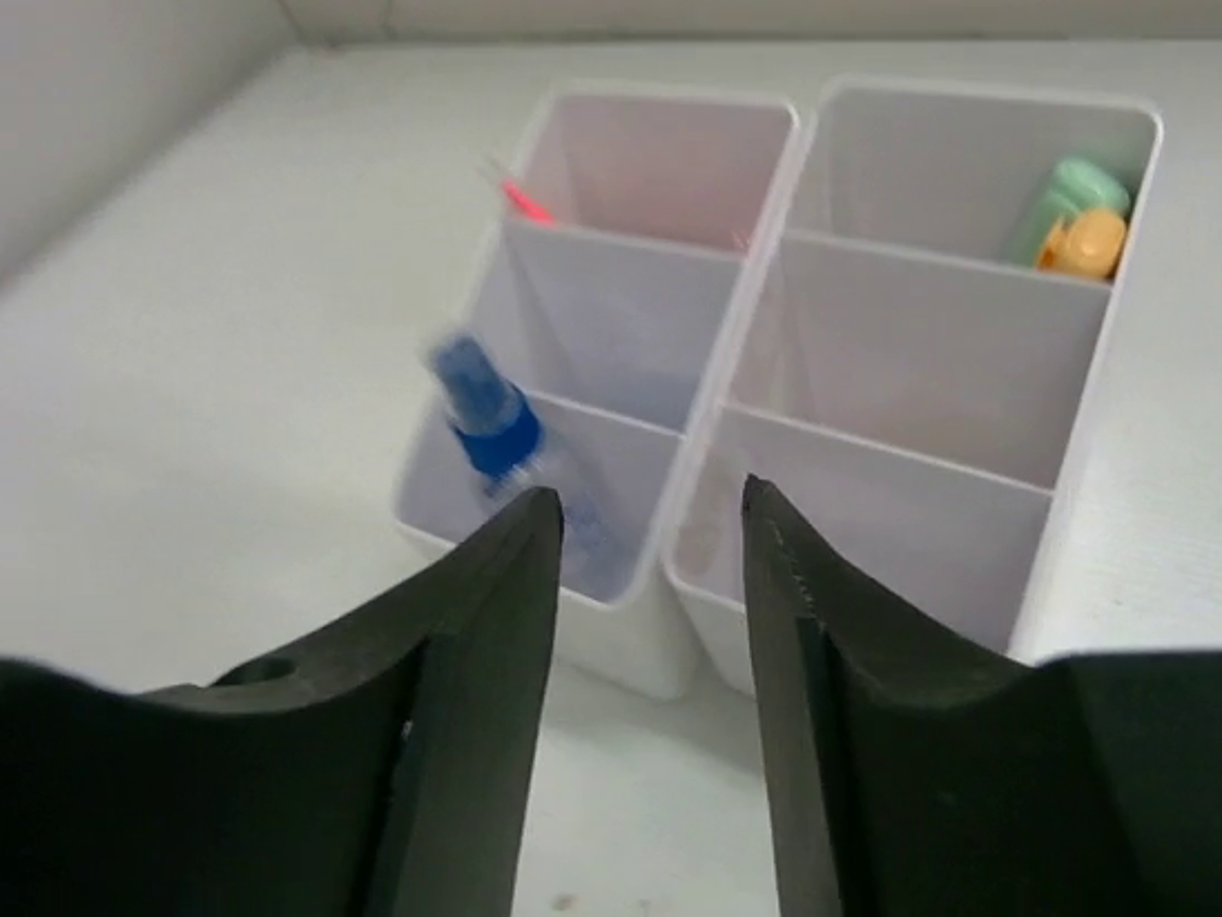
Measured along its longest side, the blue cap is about 4 centimetres.
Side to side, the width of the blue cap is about 2 centimetres.
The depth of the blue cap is 24 centimetres.
